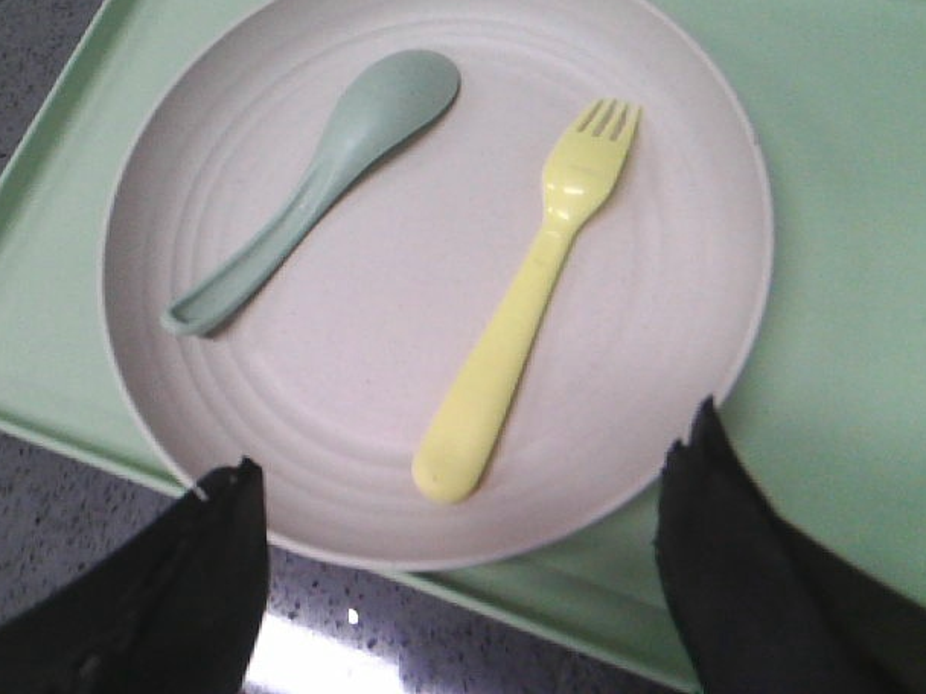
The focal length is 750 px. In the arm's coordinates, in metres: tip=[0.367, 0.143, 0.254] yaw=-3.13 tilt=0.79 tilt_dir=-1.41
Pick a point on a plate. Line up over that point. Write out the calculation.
Plate: pixel (325, 382)
Going straight down, the gripper lands at: (522, 580)
Gap right in the image: about -0.064 m
Gap up in the image: about 0.067 m
Image right, in the arm's axes = (cos(yaw), sin(yaw)) = (cos(-3.13), sin(-3.13)) = (-1.000, -0.012)
Image up, in the arm's axes = (-sin(yaw), cos(yaw)) = (0.012, -1.000)
Move = gap right * image right + gap up * image up = -0.064 * (-1.000, -0.012) + 0.067 * (0.012, -1.000) = (0.065, -0.066) m
Goal = tip + move = (0.367, 0.143) + (0.065, -0.066) = (0.432, 0.077) m
Distance to move = sqrt(0.065^2 + (-0.066)^2) = 0.093 m
Lined up to begin with (within 0.02 m)? 0.093 >= 0.02, so no
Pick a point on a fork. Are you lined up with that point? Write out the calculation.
Fork: pixel (585, 162)
Going straight down, the gripper lands at: (522, 580)
Gap right in the image: about 0.034 m
Gap up in the image: about 0.141 m
Image right, in the arm's axes = (cos(yaw), sin(yaw)) = (cos(-3.13), sin(-3.13)) = (-1.000, -0.012)
Image up, in the arm's axes = (-sin(yaw), cos(yaw)) = (0.012, -1.000)
Move = gap right * image right + gap up * image up = 0.034 * (-1.000, -0.012) + 0.141 * (0.012, -1.000) = (-0.032, -0.141) m
Goal = tip + move = (0.367, 0.143) + (-0.032, -0.141) = (0.335, 0.002) m
Distance to move = sqrt((-0.032)^2 + (-0.141)^2) = 0.145 m
Lined up (within 0.02 m)? 0.145 >= 0.02, so no
